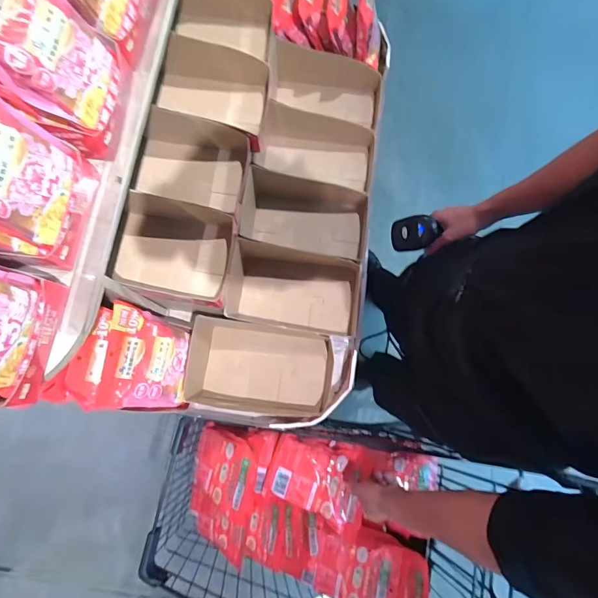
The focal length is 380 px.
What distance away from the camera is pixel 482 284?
46.7 cm

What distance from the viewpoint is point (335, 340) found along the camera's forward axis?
2.624 feet

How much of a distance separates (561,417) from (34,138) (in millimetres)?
631

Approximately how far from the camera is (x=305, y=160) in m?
0.88

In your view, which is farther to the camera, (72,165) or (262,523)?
(262,523)

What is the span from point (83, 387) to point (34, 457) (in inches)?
37.68

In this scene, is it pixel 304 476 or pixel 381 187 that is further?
pixel 381 187

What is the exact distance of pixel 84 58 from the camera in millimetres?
474

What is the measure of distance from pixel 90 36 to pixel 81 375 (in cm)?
47.4

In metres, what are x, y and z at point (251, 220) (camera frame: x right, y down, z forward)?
(-0.104, -0.173, 0.839)

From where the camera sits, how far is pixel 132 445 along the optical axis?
4.599 feet

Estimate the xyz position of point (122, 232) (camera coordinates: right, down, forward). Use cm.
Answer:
(-31.8, -12.1, 69.0)

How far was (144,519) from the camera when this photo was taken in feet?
4.43

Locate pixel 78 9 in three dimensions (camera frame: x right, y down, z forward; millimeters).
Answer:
(-282, -370, 484)

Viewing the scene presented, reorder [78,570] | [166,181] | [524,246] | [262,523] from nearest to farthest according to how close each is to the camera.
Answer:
[524,246]
[166,181]
[262,523]
[78,570]

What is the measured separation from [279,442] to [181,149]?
63.1cm

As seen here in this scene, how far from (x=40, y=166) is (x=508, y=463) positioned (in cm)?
71.1

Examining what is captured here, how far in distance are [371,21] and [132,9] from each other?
47.5cm

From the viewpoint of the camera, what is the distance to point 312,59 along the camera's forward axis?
2.785 feet

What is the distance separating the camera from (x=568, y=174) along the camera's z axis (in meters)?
0.56

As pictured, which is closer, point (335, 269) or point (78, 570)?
point (335, 269)

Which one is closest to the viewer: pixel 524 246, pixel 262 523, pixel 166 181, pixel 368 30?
pixel 524 246

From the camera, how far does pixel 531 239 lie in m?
0.42
